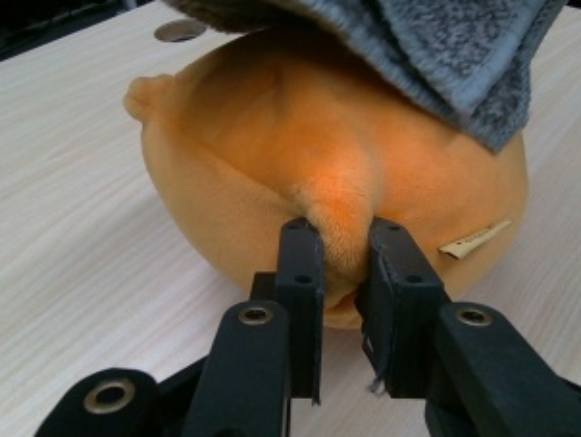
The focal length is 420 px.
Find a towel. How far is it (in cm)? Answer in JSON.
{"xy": [449, 49], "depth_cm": 11.6}
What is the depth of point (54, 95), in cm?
33.1
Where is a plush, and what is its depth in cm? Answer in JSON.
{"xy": [285, 137], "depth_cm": 12.5}
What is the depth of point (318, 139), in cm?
11.1
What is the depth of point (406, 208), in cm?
10.9
